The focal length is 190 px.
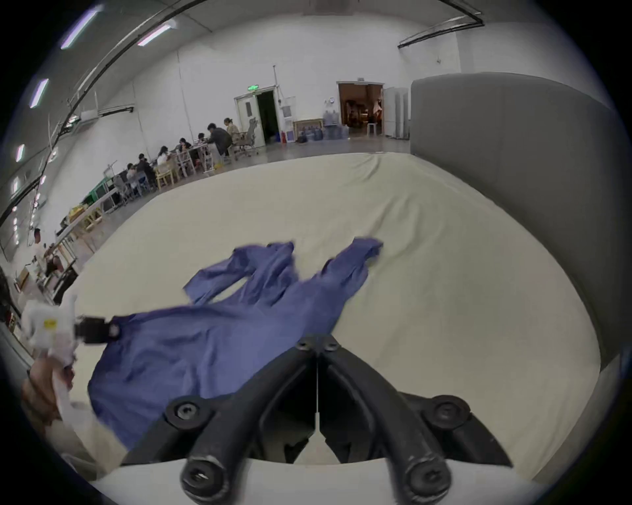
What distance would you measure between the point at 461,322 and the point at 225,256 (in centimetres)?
46.2

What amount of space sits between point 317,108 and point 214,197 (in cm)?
643.0

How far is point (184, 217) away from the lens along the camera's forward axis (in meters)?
0.61

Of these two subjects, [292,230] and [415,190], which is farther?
[415,190]

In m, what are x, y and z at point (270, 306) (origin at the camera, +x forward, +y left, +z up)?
(0.272, 0.069, -0.082)

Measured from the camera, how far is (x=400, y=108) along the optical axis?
4312 mm

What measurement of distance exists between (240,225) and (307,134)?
5.94 m

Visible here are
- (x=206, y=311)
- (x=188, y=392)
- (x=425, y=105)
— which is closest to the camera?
(x=188, y=392)

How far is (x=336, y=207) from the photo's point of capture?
494 mm

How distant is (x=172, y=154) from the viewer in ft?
11.88

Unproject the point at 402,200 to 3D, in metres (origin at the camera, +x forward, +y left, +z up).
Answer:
(0.494, -0.252, 0.151)

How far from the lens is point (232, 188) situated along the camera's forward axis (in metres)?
0.77

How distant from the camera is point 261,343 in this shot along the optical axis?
0.22m

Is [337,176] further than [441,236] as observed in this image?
Yes

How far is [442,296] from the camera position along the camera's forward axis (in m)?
0.25

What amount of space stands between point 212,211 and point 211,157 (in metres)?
4.46

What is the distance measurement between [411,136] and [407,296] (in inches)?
44.70

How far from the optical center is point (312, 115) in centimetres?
528.6

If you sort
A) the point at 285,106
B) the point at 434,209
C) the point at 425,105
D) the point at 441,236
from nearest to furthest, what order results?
the point at 441,236 → the point at 434,209 → the point at 425,105 → the point at 285,106

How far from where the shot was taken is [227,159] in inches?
168.16

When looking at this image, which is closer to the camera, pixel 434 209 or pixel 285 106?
pixel 434 209

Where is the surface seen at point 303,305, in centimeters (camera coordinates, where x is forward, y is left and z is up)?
(26.2, 1.7, -7.6)

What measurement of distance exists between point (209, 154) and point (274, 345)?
5294 mm
